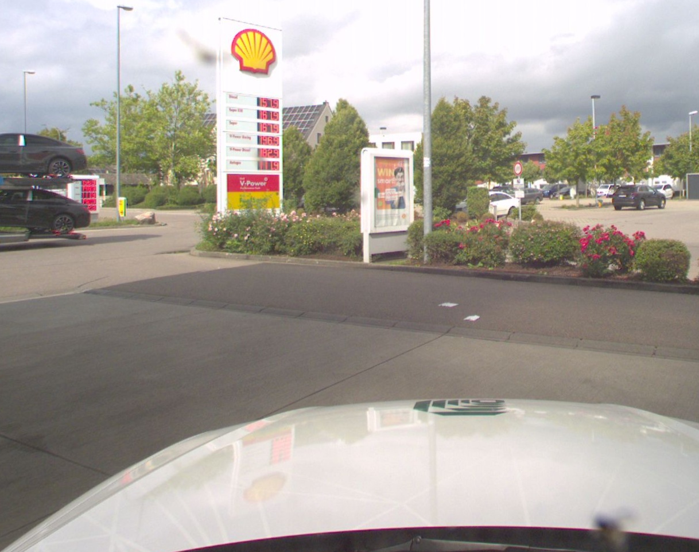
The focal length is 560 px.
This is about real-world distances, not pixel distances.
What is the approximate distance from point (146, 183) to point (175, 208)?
15623 millimetres

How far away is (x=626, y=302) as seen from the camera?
284 inches

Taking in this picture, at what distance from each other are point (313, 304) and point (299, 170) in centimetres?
3214

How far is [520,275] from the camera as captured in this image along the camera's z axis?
9.64m

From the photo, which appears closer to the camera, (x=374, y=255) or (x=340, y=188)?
(x=374, y=255)

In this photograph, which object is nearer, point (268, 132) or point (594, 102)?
point (268, 132)

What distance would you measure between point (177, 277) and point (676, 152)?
48454 millimetres

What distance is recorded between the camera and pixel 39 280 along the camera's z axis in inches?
500

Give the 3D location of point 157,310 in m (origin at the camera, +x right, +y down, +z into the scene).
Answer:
(-2.66, 0.42, 8.82)

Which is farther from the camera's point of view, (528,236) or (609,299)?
(528,236)

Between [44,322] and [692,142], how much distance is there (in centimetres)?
5606

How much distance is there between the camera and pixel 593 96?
3736 centimetres

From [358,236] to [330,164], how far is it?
19595mm

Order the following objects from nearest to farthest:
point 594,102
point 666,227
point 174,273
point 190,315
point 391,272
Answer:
point 190,315
point 391,272
point 174,273
point 666,227
point 594,102

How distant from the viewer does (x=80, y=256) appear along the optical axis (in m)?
17.9

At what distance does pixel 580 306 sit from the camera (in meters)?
7.17

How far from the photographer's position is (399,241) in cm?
1391

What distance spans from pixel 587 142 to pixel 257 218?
1180 inches

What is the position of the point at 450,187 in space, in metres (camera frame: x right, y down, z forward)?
(4.86, -4.10, 25.95)

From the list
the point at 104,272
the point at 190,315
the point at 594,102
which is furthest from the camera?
the point at 594,102

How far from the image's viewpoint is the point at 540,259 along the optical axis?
33.0ft

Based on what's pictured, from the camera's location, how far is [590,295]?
311 inches

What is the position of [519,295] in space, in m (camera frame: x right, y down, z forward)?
(2.56, 0.31, 8.19)
